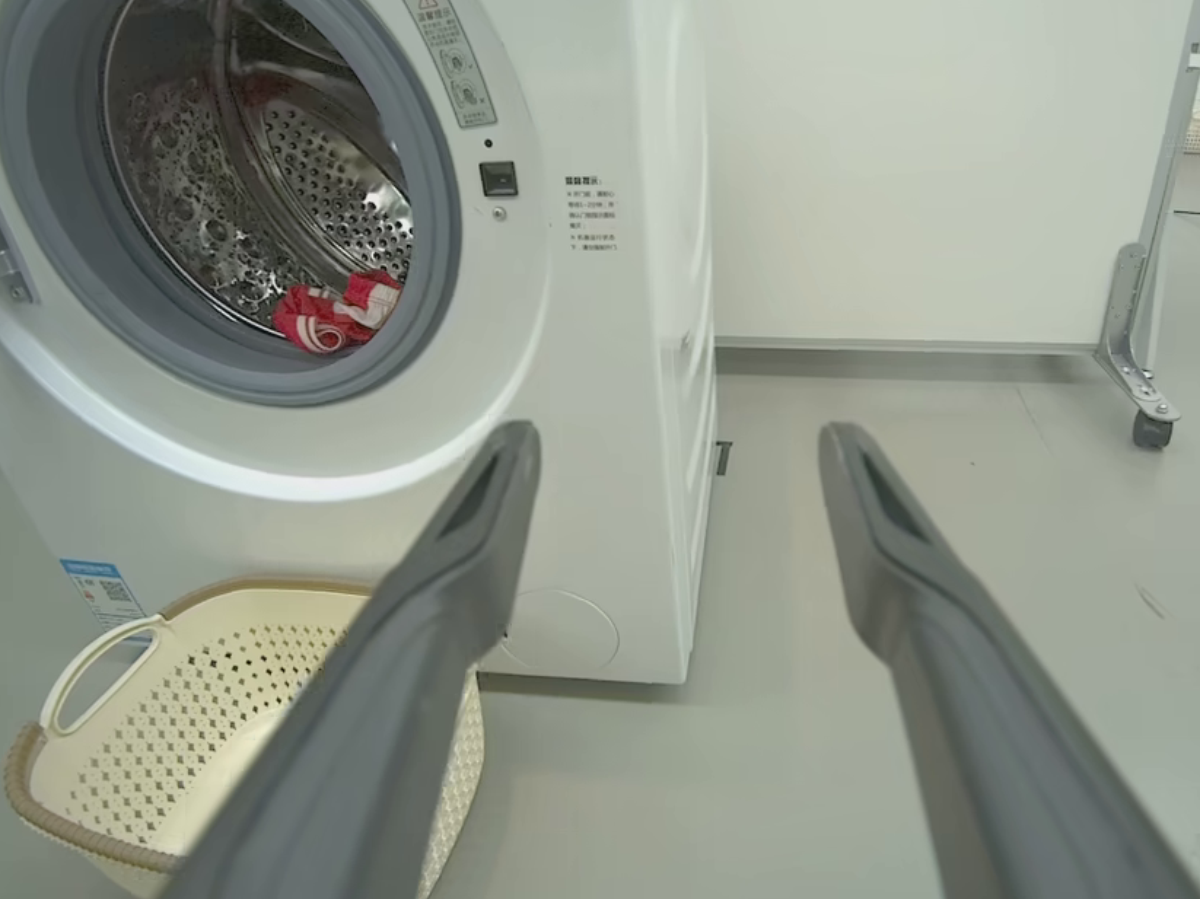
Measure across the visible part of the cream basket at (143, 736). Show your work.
Actual size ≈ 23.0 cm
Edges: (67, 844), (255, 580)
Apparent size = √((255 − 67)² + (844 − 580)²) = 324 px
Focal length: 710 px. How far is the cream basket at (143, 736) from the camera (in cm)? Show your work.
Distance from the camera = focal length × actual size ÷ apparent size = 710 × 23.0 ÷ 324 = 50.4 cm
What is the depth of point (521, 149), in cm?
43.0
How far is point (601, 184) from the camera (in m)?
0.419
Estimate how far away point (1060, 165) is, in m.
0.927
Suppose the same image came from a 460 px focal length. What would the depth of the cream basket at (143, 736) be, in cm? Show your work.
Distance from the camera = focal length × actual size ÷ apparent size = 460 × 23.0 ÷ 324 = 32.7 cm
